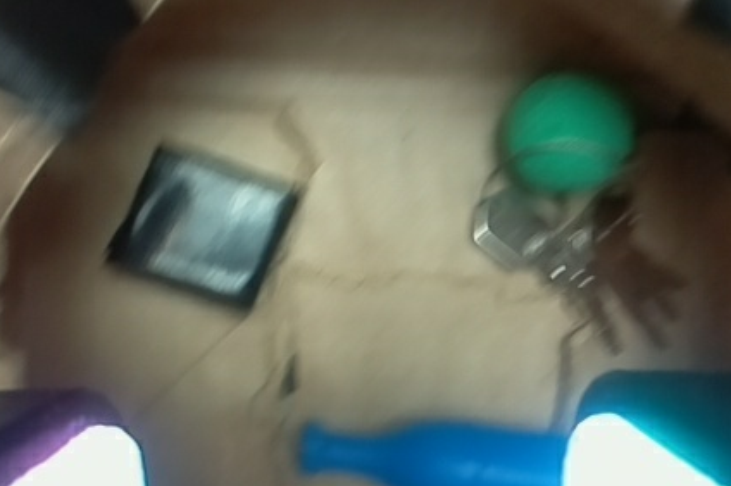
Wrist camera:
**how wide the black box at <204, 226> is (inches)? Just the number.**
1.8

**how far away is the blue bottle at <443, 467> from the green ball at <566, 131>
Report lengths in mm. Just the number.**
112

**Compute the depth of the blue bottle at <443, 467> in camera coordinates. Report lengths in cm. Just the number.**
17.8

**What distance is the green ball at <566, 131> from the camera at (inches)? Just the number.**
6.9

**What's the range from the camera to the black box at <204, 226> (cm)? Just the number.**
17.4

